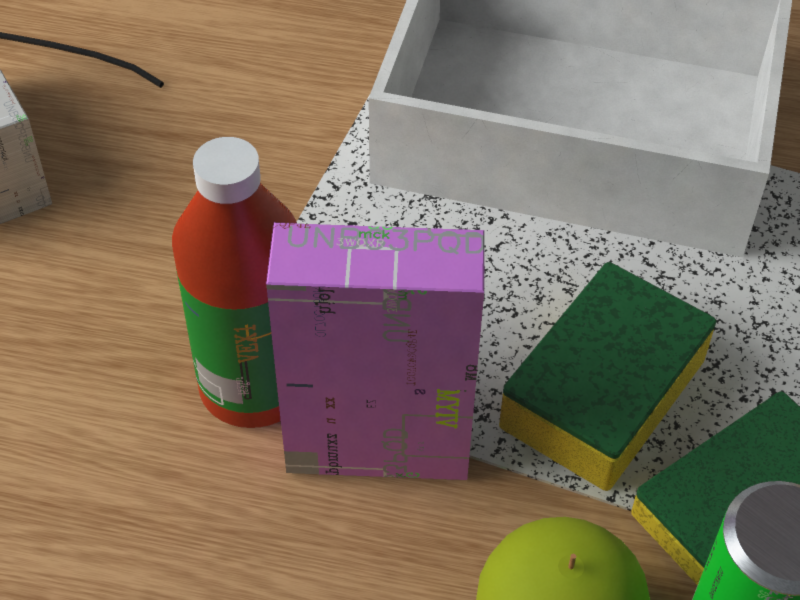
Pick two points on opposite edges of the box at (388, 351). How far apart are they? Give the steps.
Actual span ≈ 9.6 cm
Opposite edges: (273, 347), (478, 355)
Apparent span = √((478 − 273)² + (355 − 347)²) = 205 px
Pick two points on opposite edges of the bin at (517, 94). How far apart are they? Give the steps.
Actual span ≈ 23.2 cm
Opposite edges: (377, 76), (774, 129)
Apparent span = √((774 − 377)² + (129 − 76)²) = 401 px
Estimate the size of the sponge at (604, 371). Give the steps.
Actual span ≈ 11.4 cm
Opposite edges: (544, 454), (664, 291)
Apparent span = √((664 − 544)² + (454 − 291)²) = 202 px
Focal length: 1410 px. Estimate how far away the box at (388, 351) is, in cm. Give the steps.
Distance from the camera = focal length × actual span ÷ apparent span = 1410 × 9.6 ÷ 205 = 66.0 cm
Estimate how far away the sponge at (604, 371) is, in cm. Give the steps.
Distance from the camera = focal length × actual span ÷ apparent span = 1410 × 11.4 ÷ 202 = 79.6 cm
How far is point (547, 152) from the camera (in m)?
0.818
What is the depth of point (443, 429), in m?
0.709
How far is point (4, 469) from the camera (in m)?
0.752
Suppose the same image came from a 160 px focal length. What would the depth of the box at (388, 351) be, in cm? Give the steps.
Distance from the camera = focal length × actual span ÷ apparent span = 160 × 9.6 ÷ 205 = 7.5 cm
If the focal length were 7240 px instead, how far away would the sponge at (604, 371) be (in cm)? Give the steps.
Distance from the camera = focal length × actual span ÷ apparent span = 7240 × 11.4 ÷ 202 = 408.6 cm
